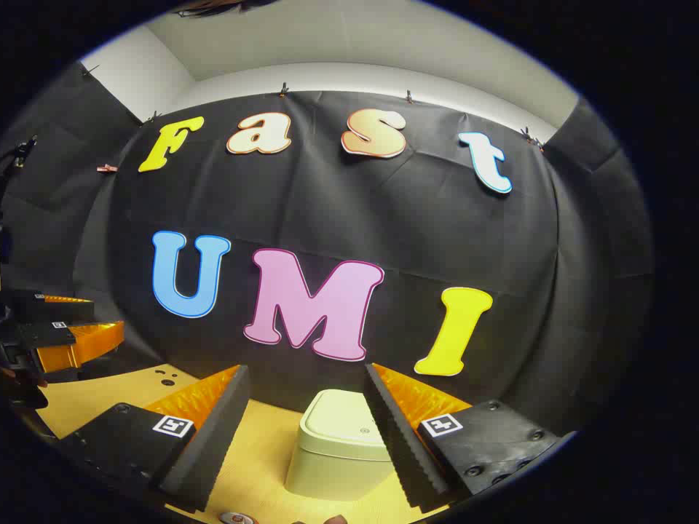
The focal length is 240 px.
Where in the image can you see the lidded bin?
[343, 444]

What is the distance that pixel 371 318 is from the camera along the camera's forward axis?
0.218 meters

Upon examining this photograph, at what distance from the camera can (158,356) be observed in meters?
0.236

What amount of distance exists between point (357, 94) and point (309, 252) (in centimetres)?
26.6

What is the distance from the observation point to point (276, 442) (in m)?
0.166

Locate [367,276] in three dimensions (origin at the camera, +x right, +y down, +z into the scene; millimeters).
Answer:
(17, 16, 219)

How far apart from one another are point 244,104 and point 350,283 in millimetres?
337

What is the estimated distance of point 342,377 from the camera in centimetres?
22.0

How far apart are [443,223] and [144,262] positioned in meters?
0.374

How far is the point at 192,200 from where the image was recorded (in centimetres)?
23.2

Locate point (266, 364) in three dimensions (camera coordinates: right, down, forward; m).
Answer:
(-0.089, 0.132, 0.225)

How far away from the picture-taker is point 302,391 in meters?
0.225

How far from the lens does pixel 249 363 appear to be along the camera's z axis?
0.742ft

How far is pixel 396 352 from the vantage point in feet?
0.706

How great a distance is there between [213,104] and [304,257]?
1.131 feet
